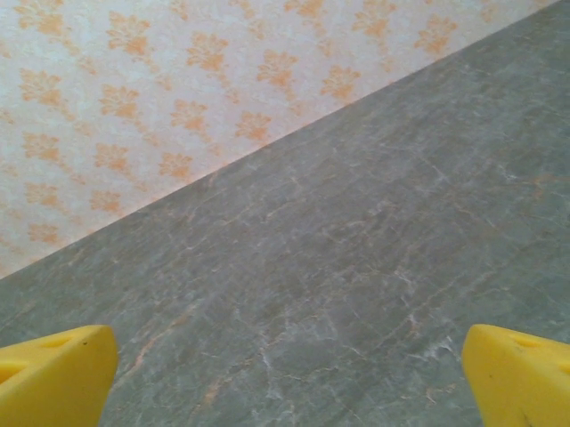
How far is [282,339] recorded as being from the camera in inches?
12.85

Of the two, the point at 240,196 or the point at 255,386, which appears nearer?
the point at 255,386

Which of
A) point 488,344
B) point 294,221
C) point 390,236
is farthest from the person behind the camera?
point 294,221

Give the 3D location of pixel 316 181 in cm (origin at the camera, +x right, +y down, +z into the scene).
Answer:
(3.6, -3.7, 44.5)

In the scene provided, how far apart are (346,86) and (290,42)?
104 millimetres

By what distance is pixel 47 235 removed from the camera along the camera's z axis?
620 millimetres

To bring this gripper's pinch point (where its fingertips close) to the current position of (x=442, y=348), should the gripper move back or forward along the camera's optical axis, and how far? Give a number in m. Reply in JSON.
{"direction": "forward", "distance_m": 0.171}

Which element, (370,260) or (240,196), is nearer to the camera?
(370,260)

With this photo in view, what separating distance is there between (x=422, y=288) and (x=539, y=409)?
243mm

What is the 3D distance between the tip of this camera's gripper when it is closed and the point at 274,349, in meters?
0.250

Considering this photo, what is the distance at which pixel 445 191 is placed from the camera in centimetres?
35.3

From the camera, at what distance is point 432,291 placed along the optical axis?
0.968 feet

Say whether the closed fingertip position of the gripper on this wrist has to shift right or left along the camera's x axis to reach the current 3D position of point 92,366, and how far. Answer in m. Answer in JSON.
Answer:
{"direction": "left", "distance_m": 0.048}

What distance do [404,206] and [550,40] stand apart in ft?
0.968

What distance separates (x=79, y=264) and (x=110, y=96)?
0.280 metres

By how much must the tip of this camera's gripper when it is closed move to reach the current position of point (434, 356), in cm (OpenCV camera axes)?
(11.0, 7.6, 17.0)

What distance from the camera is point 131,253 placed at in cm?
52.1

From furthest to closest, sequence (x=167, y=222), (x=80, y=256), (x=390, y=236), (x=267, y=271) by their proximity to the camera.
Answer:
(x=80, y=256)
(x=167, y=222)
(x=267, y=271)
(x=390, y=236)

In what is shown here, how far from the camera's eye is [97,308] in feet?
1.558

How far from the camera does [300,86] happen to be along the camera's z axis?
0.500 metres

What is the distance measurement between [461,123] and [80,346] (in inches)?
16.88

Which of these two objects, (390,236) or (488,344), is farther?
(390,236)

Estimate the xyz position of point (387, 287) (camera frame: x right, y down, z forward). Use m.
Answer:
(0.090, 0.070, 0.314)

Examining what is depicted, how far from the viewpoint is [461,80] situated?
45.0 cm

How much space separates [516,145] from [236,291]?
331 mm

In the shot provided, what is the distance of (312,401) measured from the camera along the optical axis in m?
0.280

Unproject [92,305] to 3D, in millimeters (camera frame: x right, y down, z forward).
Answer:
(-274, 133, 483)
